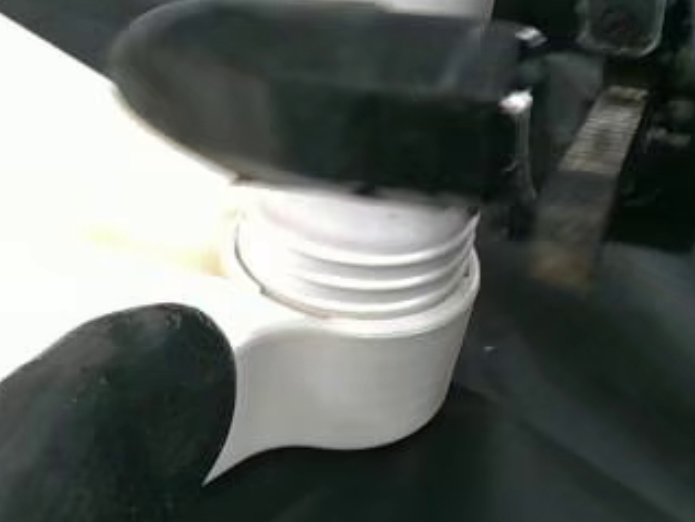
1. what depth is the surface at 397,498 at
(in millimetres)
229
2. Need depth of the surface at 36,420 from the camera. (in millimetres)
70
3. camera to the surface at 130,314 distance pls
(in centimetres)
9.2
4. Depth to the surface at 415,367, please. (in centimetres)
21.2
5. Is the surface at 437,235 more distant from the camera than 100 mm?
Yep
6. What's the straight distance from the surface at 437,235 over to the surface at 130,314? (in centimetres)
10.3
